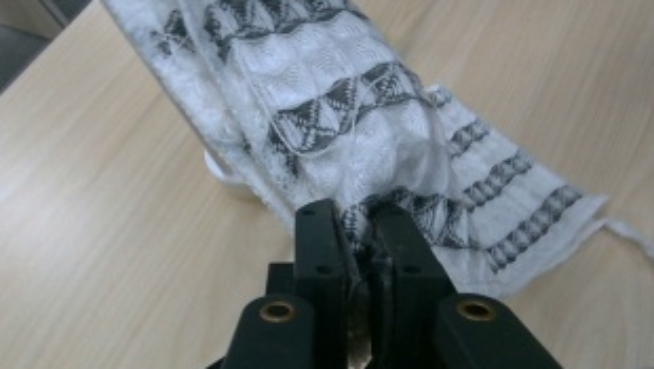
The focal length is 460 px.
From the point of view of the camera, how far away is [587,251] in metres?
0.248

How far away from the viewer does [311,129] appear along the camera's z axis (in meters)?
0.097

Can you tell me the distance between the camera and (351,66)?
0.106m

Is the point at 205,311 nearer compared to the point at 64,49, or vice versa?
the point at 205,311

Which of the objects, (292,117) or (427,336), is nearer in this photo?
(427,336)

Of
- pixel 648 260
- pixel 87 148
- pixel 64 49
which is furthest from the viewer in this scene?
pixel 64 49

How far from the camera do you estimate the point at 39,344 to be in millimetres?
290

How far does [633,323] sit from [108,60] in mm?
456

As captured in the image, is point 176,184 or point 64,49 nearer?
point 176,184

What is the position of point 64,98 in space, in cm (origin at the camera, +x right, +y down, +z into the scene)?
(-24.4, -8.0, 42.0)

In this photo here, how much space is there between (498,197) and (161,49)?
0.740ft

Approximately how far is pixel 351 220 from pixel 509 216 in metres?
0.201

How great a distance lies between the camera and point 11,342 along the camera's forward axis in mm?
295

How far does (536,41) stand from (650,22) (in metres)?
0.071

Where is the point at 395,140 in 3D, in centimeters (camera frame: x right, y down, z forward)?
(1.4, -0.9, 9.5)

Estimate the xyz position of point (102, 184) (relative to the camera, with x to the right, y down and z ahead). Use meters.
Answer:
(-0.176, 0.000, 0.352)

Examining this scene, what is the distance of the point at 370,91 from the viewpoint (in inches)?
4.02

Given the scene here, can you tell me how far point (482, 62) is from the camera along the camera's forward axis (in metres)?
0.332

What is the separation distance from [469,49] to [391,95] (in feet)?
0.877

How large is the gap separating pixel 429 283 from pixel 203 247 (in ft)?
0.823

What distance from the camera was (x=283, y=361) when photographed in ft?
0.185

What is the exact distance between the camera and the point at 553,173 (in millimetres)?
276

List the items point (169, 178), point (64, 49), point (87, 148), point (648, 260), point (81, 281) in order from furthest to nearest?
point (64, 49)
point (87, 148)
point (169, 178)
point (81, 281)
point (648, 260)
